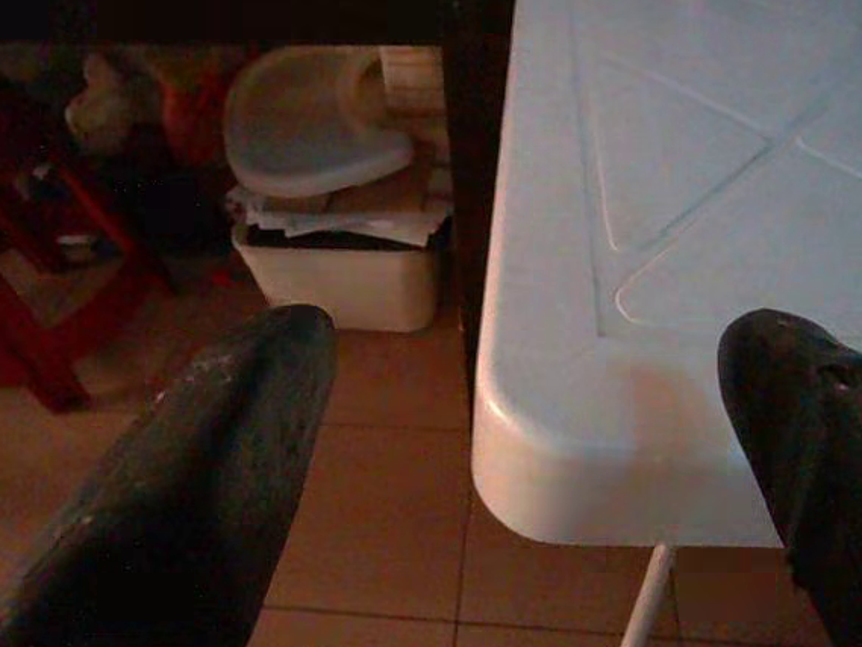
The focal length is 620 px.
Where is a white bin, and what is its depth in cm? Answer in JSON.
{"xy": [371, 290], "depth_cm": 92.9}
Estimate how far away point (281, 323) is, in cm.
8.6
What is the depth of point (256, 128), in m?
0.87
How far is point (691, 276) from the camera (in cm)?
16.4
